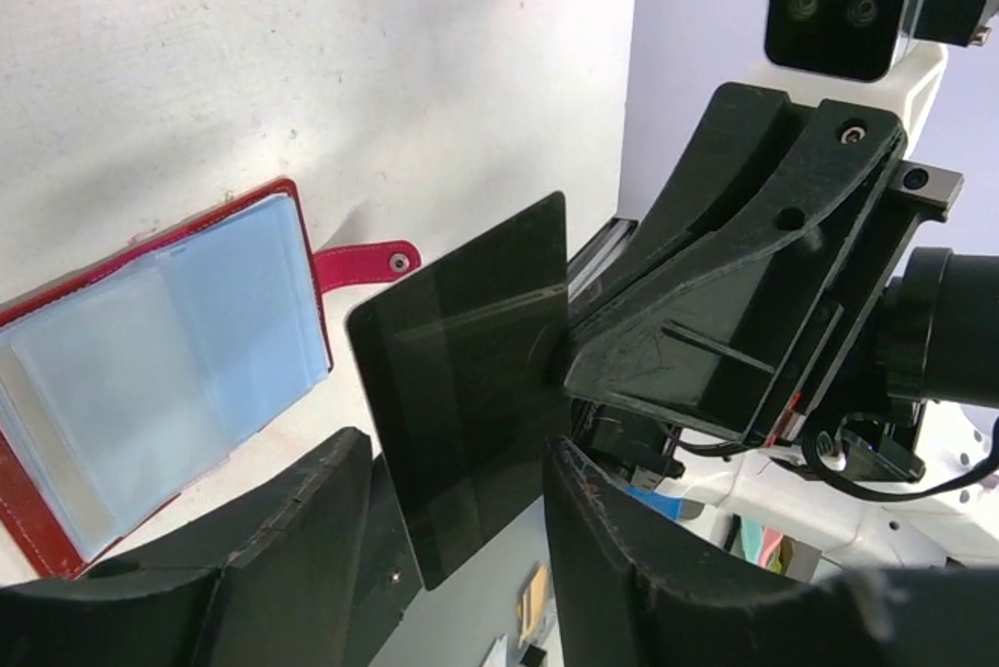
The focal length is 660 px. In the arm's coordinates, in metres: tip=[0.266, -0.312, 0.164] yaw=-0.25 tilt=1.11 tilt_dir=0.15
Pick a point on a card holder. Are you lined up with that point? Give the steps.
Card holder: at (94, 393)
Going straight down, the gripper lands at: (453, 445)
Error right in the image ~ 0.003 m
Error up in the image ~ -0.035 m (as if seen from straight overhead; perspective puts the point's pixel above the landing spot)
Image right, in the arm's axes = (cos(yaw), sin(yaw)) = (cos(-0.25), sin(-0.25)) = (0.969, -0.247)
Image up, in the arm's axes = (-sin(yaw), cos(yaw)) = (0.247, 0.969)
Move = error right * image right + error up * image up = 0.003 * (0.969, -0.247) + (-0.035) * (0.247, 0.969) = (-0.006, -0.035) m
Goal = tip + move = (0.266, -0.312) + (-0.006, -0.035) = (0.260, -0.347) m
Distance to move = sqrt((-0.006)**2 + (-0.035)**2) = 0.036 m
Lined up (within 0.02 m)? 0.036 >= 0.02, so no
